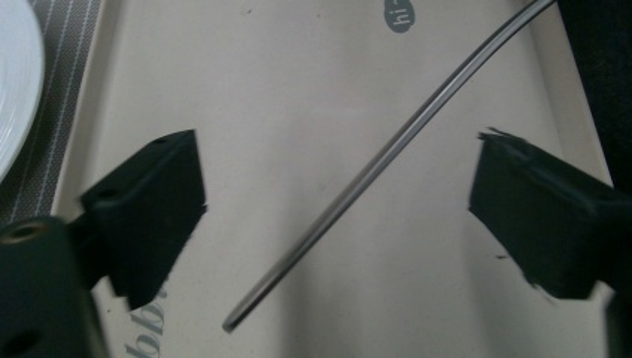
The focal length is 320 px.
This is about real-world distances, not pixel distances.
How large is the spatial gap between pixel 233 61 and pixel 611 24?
21.3 centimetres

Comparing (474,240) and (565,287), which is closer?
(565,287)

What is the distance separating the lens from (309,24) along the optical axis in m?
0.197

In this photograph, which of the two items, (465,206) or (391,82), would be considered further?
(391,82)

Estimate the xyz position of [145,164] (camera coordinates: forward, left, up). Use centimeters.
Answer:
(7.6, 4.0, 0.3)

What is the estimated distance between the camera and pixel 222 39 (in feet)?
0.645

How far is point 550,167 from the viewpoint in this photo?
0.231 feet

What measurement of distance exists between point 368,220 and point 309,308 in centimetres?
5.0

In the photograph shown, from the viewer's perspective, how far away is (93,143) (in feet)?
0.578

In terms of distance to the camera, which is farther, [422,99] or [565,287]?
[422,99]

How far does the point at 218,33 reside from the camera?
198 millimetres

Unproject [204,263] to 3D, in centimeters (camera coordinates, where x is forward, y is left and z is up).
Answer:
(15.7, 5.4, -4.1)

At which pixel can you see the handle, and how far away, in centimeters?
[373,166], 16.8 centimeters

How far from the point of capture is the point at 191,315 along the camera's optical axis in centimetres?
15.0

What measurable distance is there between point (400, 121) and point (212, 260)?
0.120 meters

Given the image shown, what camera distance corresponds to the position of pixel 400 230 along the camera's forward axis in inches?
6.20

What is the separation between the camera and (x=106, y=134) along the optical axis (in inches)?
7.07

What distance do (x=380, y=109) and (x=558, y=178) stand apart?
119mm
